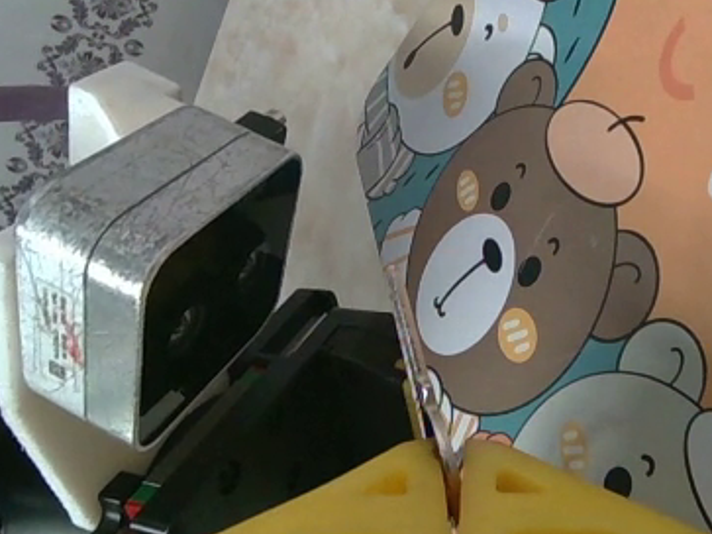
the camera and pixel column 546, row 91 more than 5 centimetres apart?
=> Yes
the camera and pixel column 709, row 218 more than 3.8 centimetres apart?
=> Yes
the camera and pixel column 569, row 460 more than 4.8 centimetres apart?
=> Yes
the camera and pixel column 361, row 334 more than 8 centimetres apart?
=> Yes
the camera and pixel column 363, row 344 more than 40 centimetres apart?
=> No
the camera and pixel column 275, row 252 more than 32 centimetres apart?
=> No
